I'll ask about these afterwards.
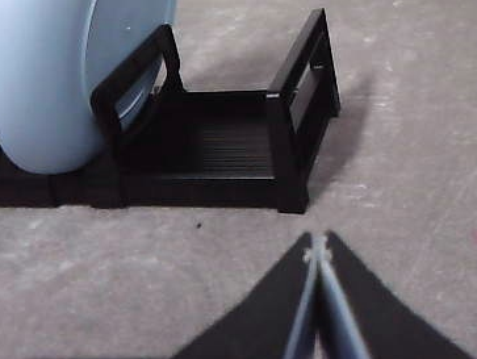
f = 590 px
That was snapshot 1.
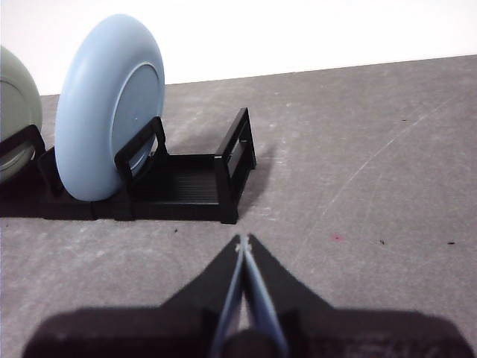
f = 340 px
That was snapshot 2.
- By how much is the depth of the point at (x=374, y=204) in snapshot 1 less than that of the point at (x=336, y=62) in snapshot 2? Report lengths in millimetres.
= 403
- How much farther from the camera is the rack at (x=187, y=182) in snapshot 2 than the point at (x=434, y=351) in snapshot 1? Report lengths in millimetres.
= 330
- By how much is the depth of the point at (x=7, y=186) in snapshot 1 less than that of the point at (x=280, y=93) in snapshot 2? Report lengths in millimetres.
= 241
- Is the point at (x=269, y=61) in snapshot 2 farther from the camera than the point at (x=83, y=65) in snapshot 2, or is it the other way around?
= point at (x=269, y=61) in snapshot 2
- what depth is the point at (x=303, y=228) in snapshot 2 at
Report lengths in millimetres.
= 320
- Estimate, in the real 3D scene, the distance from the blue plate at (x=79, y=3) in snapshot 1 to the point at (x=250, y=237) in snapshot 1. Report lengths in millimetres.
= 152
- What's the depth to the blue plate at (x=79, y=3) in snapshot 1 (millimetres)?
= 303
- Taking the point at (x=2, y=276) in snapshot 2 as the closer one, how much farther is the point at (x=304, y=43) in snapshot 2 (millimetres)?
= 403
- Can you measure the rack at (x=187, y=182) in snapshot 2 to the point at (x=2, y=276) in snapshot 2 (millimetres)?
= 207
